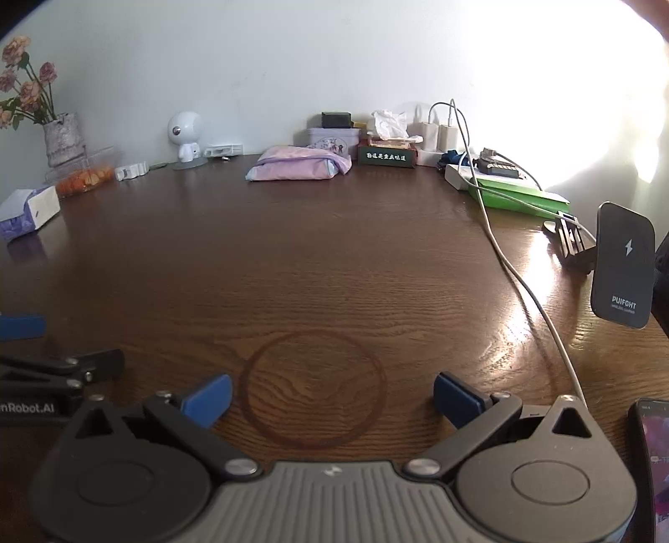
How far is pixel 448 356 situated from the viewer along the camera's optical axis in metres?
0.178

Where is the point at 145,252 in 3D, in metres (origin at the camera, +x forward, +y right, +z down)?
(0.289, -0.200, -0.057)

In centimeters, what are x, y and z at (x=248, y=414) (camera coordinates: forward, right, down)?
(14.9, -4.3, 5.6)

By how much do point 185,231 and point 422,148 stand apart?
0.461 metres

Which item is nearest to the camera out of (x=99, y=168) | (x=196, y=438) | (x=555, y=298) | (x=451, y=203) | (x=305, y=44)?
(x=196, y=438)

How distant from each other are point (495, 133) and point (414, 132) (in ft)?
0.610

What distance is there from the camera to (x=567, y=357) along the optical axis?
0.535ft

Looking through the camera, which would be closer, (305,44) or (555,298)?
(555,298)

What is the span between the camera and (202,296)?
0.225 metres

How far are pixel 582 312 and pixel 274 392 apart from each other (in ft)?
0.830

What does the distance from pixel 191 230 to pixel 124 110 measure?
677 mm

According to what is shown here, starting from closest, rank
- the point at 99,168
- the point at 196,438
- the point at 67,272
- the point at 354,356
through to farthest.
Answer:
1. the point at 196,438
2. the point at 354,356
3. the point at 67,272
4. the point at 99,168

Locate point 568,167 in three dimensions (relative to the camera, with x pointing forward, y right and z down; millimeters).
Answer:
(529, 558, -327)

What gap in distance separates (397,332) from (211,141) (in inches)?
27.67

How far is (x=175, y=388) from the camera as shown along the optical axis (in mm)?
159

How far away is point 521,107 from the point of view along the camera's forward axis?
48.5cm

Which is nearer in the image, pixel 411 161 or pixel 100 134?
pixel 411 161

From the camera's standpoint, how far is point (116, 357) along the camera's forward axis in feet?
0.507

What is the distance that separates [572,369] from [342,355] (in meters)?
0.151

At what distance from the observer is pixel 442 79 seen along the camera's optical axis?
493 millimetres

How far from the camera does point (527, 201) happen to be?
0.365 m

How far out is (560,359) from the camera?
171 millimetres

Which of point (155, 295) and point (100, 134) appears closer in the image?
point (155, 295)
